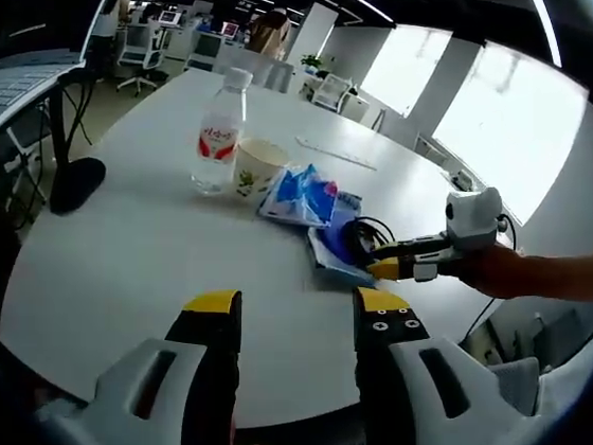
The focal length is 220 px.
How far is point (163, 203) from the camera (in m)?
0.249
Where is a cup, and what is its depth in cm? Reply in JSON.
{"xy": [250, 175], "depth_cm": 28.6}
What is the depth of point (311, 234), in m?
0.305
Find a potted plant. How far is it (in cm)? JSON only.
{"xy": [310, 63], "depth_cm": 325.6}
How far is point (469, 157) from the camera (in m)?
2.148
